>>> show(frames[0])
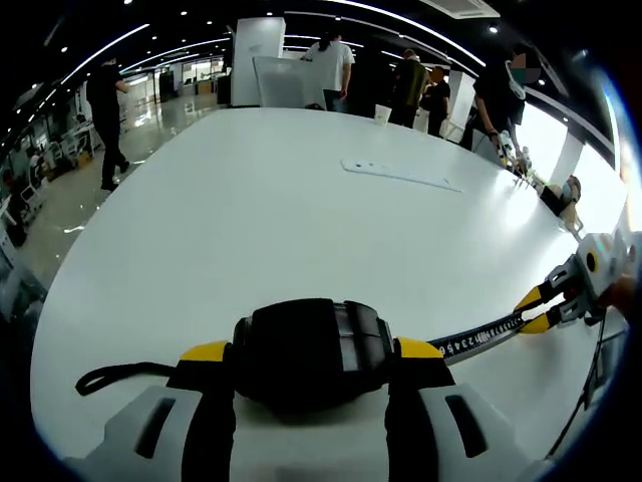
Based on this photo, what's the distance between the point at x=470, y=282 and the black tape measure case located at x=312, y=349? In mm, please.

About 247 mm

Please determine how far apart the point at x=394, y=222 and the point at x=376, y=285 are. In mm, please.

About 115 mm

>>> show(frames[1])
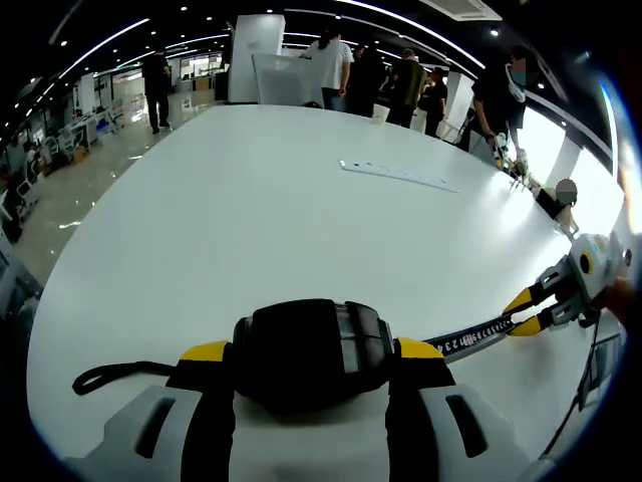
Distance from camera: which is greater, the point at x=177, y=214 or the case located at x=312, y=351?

The point at x=177, y=214

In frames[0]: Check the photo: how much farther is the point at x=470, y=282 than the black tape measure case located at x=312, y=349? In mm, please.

About 144 mm

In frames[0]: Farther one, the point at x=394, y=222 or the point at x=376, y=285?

The point at x=394, y=222

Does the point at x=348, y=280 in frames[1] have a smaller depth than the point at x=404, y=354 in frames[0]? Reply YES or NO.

NO

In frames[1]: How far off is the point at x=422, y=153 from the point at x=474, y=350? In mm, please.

About 615 mm

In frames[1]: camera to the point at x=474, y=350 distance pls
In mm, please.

About 154 mm

